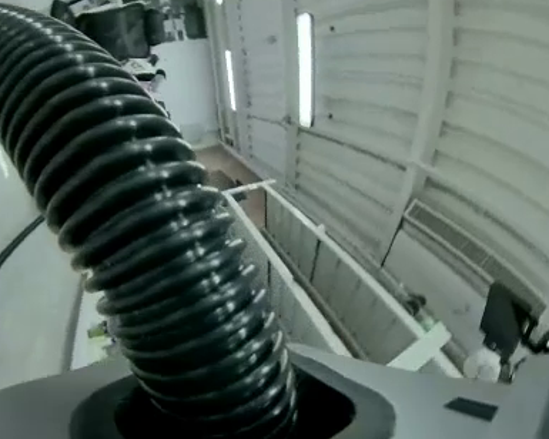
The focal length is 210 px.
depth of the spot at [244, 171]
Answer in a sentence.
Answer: The distance between the lens and the spot at [244, 171] is 4.49 m.
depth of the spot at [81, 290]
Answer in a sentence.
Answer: The distance between the lens and the spot at [81, 290] is 1.19 m.
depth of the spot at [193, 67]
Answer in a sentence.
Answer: The distance between the lens and the spot at [193, 67] is 5.12 m.
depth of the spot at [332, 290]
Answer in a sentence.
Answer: The distance between the lens and the spot at [332, 290] is 1.68 m.
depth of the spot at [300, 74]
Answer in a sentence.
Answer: The distance between the lens and the spot at [300, 74] is 2.25 m.
